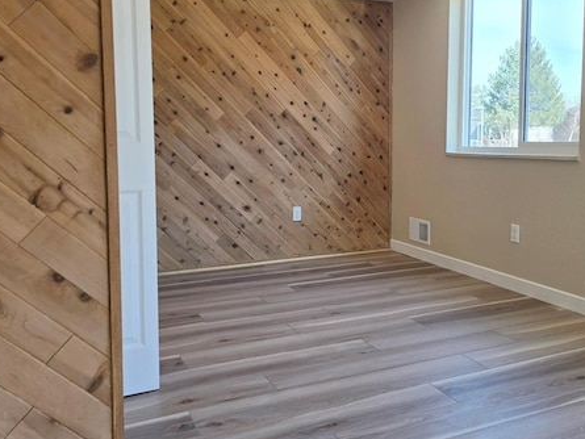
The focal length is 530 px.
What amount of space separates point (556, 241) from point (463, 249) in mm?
858

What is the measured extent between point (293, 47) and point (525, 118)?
1877 millimetres

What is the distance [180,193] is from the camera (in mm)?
4062

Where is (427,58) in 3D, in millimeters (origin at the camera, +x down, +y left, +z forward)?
(-1277, -1074, 4092)

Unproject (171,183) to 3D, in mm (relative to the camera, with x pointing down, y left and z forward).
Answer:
(-272, 883, 4027)

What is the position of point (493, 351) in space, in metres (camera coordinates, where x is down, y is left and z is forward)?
(0.61, -0.93, 2.43)

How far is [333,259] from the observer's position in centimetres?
443

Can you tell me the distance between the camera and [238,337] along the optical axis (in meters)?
2.73

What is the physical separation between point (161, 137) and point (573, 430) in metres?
3.17

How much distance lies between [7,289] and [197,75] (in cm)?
297

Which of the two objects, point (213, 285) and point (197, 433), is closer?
point (197, 433)

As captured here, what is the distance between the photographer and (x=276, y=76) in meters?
4.19

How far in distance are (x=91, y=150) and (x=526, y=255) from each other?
9.25 ft

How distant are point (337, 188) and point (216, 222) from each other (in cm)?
106

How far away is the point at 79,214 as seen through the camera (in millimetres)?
1306

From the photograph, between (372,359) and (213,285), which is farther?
(213,285)

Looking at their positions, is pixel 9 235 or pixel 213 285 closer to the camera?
pixel 9 235

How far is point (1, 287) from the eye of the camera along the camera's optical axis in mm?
1267

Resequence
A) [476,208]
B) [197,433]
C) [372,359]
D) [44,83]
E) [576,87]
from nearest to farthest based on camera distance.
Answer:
[44,83], [197,433], [372,359], [576,87], [476,208]

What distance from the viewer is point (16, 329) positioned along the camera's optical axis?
129 cm

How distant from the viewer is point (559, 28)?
301cm

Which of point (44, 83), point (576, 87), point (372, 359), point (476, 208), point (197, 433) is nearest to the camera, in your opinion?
point (44, 83)

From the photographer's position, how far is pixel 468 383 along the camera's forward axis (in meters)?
2.13
